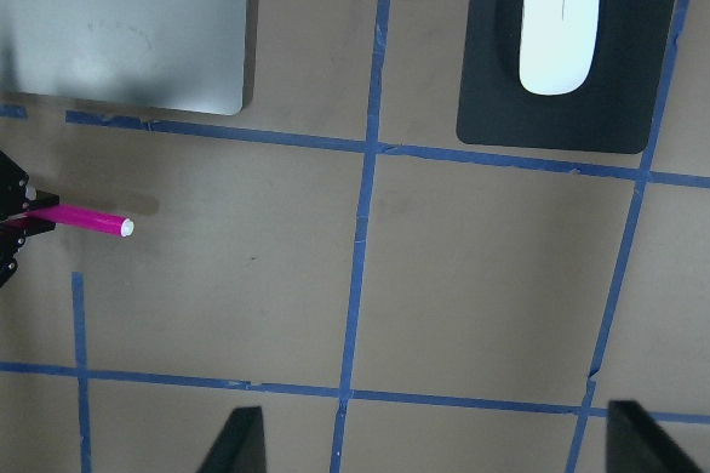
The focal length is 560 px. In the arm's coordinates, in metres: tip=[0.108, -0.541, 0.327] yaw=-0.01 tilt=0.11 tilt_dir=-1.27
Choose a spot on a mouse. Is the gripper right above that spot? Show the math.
Mouse: at (561, 1)
Going straight down, the gripper lands at: (391, 196)
Gap right in the picture: about 0.129 m
Gap up in the picture: about 0.154 m
Picture right, in the arm's axes = (cos(yaw), sin(yaw)) = (cos(-0.01), sin(-0.01)) = (1.000, -0.010)
Picture up, in the arm's axes = (-sin(yaw), cos(yaw)) = (0.010, 1.000)
Move = gap right * picture right + gap up * picture up = 0.129 * (1.000, -0.010) + 0.154 * (0.010, 1.000) = (0.131, 0.153) m
New position = tip + move = (0.108, -0.541) + (0.131, 0.153) = (0.239, -0.388) m
Length of the move = sqrt(0.131^2 + 0.153^2) = 0.201 m
Lined up (within 0.02 m)? 0.201 >= 0.02, so no
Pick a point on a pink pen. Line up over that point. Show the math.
Pink pen: at (61, 214)
Going straight down, the gripper lands at: (391, 196)
Gap right in the picture: about -0.262 m
Gap up in the picture: about 0.000 m
Picture right, in the arm's axes = (cos(yaw), sin(yaw)) = (cos(-0.01), sin(-0.01)) = (1.000, -0.010)
Picture up, in the arm's axes = (-sin(yaw), cos(yaw)) = (0.010, 1.000)
Move = gap right * picture right + gap up * picture up = -0.262 * (1.000, -0.010) + 0.000 * (0.010, 1.000) = (-0.262, 0.003) m
New position = tip + move = (0.108, -0.541) + (-0.262, 0.003) = (-0.154, -0.538) m
Length of the move = sqrt((-0.262)^2 + 0.003^2) = 0.262 m
Already lined up (within 0.02 m)? 0.262 >= 0.02, so no
